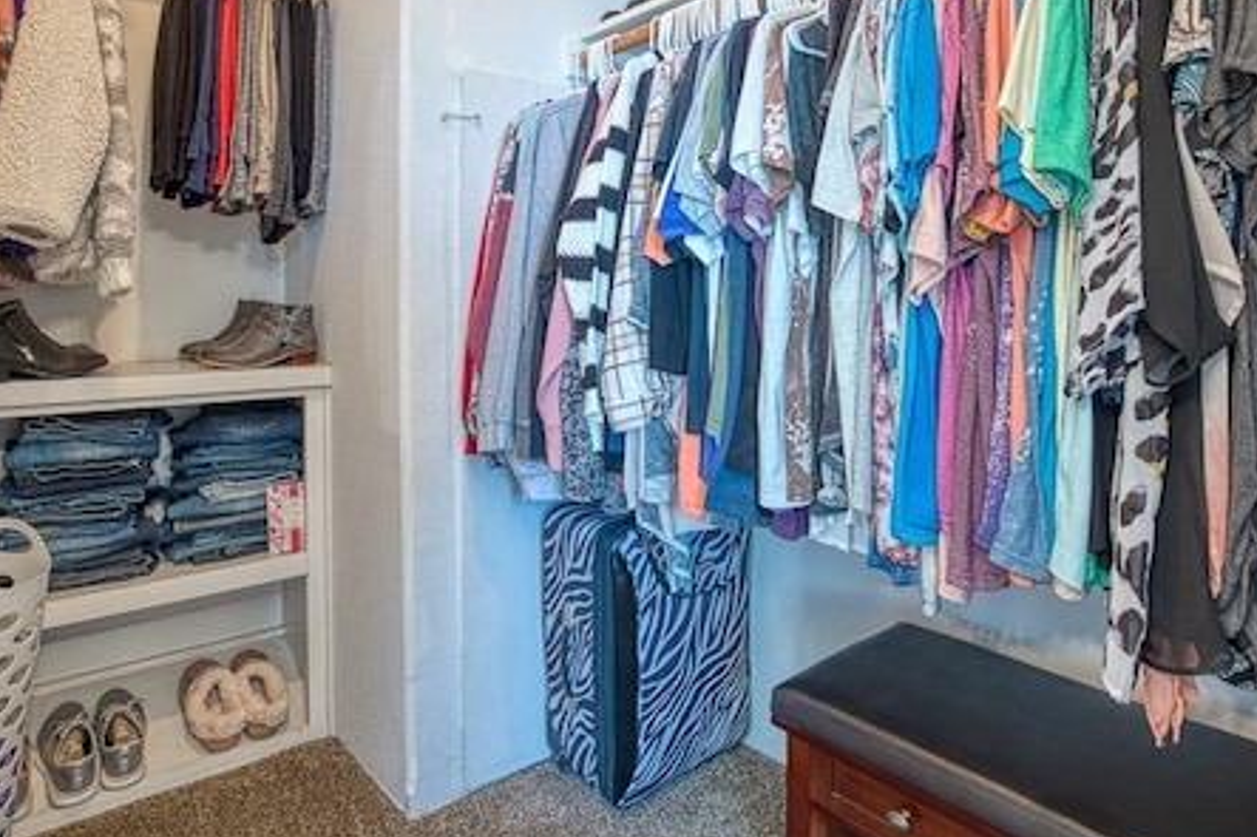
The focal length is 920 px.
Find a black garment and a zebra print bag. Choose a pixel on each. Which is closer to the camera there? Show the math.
Black garment: at (1173, 347), depth ≈ 86.3 cm
Zebra print bag: at (642, 648), depth ≈ 173.5 cm
Comparison: 86.3 < 173.5
Closer to the camera: black garment
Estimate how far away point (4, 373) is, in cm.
162.5
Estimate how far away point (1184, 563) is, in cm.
88.0
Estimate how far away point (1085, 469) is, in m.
0.97
